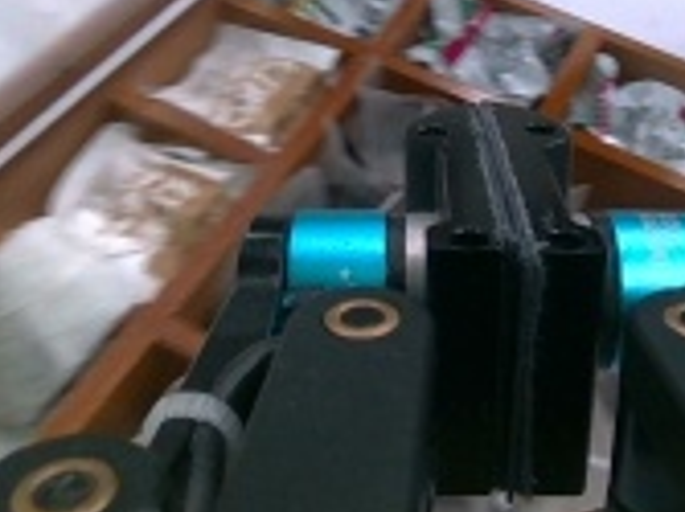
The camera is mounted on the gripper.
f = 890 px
### Judging from the image, how far is the spot at (x=174, y=112) from the tea bags at (x=129, y=190)?
It comes to 2.9 cm.

### Estimate the distance between the camera and the tea bags at (x=129, y=190).
I'd say 26.5 cm.

### How far does the spot at (x=203, y=399) lie from the point of view of this shot?
It's about 7.6 cm away.

### How much distance separates the camera from the spot at (x=264, y=83)?
It's roughly 29.3 cm from the lens.

### For this image, is the camera closer to the spot at (x=408, y=55) or not, when compared with the spot at (x=666, y=423)? Reply YES or NO.
NO.

### distance the spot at (x=666, y=423) and the spot at (x=264, y=83)
Roughly 24.1 cm.

